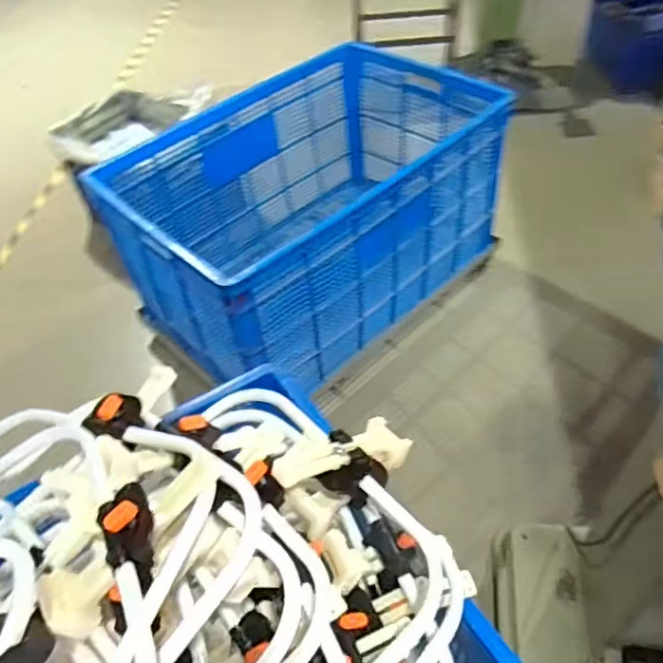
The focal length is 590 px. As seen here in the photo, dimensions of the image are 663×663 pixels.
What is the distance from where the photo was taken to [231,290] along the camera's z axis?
4.177 feet

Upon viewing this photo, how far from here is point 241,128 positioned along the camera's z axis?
6.250 feet

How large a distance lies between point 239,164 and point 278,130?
0.615 feet

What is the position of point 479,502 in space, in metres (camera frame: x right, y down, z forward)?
(0.386, 0.448, 1.538)

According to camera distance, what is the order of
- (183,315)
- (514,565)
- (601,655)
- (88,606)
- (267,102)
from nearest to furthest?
1. (88,606)
2. (601,655)
3. (514,565)
4. (183,315)
5. (267,102)

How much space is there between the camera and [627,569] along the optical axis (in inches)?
42.51

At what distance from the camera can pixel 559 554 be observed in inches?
51.85

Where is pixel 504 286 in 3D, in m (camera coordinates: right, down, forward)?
(0.609, -0.158, 2.066)

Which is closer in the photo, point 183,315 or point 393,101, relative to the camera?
point 183,315

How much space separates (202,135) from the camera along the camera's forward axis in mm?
1800

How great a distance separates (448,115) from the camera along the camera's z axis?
6.649ft

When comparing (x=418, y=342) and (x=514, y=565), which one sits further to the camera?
(x=418, y=342)

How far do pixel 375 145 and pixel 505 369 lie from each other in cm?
98.2

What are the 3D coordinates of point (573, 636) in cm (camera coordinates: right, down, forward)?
(49.6, 62.6, 120.6)

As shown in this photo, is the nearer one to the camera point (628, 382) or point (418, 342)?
point (628, 382)

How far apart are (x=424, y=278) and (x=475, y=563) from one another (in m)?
0.85

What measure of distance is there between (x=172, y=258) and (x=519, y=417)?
1.04 m

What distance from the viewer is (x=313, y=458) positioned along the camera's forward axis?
2.307 feet

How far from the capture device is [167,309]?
173.6 centimetres

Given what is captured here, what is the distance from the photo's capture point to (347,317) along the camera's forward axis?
5.348 feet

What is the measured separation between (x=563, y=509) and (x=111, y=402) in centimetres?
121.1

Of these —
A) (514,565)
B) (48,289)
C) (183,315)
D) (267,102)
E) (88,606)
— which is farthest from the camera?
(48,289)

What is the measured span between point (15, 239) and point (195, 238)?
1043 millimetres
